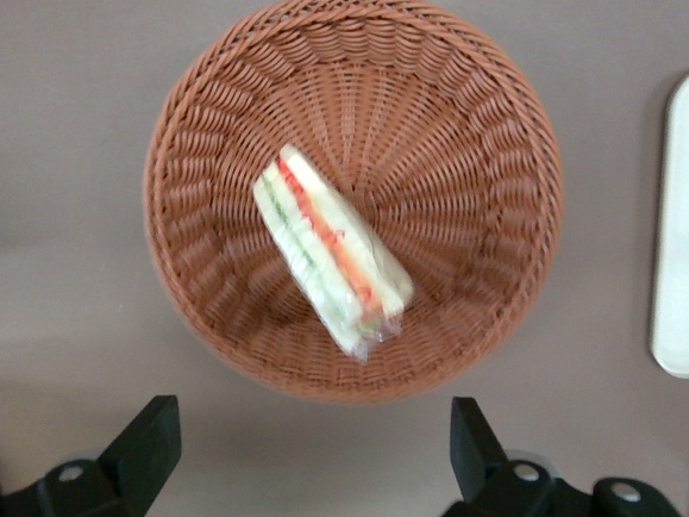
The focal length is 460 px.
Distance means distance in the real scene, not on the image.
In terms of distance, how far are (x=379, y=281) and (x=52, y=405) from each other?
1.162 ft

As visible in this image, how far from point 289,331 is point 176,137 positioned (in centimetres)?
17.6

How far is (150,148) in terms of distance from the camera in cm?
30.5

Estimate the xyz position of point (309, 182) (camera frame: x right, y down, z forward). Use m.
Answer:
(-0.023, -0.051, 0.311)

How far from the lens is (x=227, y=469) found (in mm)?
454

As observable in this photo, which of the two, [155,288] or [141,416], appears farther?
[155,288]

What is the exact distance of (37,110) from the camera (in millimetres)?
354

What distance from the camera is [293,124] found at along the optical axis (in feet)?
1.122

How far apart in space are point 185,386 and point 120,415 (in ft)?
0.232

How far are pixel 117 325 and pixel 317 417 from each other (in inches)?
7.80

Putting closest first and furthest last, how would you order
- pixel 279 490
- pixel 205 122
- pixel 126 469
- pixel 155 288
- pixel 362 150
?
pixel 126 469
pixel 205 122
pixel 362 150
pixel 155 288
pixel 279 490

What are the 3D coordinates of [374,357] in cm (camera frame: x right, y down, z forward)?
(2.5, 8.3, 38.5)

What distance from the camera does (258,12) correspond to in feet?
0.924

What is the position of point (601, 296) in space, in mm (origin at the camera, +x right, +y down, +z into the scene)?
(224, 33, 397)

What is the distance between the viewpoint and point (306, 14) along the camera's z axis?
0.921 ft

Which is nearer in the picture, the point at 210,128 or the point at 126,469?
the point at 126,469

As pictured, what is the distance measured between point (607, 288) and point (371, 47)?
28.3 cm

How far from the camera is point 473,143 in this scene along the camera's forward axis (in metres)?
0.345

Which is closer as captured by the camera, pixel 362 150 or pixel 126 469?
pixel 126 469

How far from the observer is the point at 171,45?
0.340m

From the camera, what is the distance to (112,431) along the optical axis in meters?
0.442

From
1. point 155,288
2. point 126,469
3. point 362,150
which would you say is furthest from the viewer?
point 155,288

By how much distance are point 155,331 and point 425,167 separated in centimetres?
27.2
